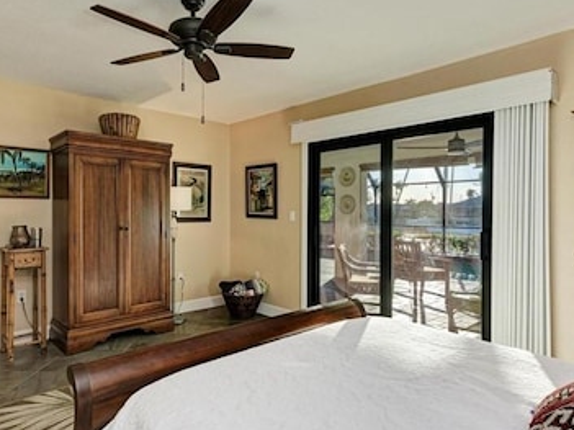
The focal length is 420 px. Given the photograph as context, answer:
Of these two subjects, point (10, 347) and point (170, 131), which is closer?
point (10, 347)

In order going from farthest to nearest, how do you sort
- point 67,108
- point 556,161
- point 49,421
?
point 67,108
point 556,161
point 49,421

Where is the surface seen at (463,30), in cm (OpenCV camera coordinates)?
(116, -125, 298)

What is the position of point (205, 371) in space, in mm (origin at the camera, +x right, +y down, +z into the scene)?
(-306, 564, 1480)

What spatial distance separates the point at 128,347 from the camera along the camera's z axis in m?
3.69

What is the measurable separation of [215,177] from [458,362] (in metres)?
4.09

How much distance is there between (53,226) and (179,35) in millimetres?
2604

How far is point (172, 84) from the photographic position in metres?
3.82

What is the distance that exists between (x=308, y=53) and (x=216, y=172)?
2.51 meters

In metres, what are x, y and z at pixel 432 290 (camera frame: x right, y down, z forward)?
(1.22, 0.65, 3.84)

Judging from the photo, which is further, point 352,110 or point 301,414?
point 352,110

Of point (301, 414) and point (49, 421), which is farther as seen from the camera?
point (49, 421)

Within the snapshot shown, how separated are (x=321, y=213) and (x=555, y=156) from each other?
214cm

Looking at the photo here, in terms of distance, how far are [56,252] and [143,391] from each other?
117 inches

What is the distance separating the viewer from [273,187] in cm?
501

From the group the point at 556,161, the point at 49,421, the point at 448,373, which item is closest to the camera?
the point at 448,373

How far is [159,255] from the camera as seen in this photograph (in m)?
4.08

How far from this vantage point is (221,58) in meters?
3.28

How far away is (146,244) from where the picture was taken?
13.0 ft

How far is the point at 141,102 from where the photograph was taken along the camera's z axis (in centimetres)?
431

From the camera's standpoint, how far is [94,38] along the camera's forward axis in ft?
8.90

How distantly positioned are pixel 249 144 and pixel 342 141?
1392 millimetres

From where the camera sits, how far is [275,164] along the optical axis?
4990mm
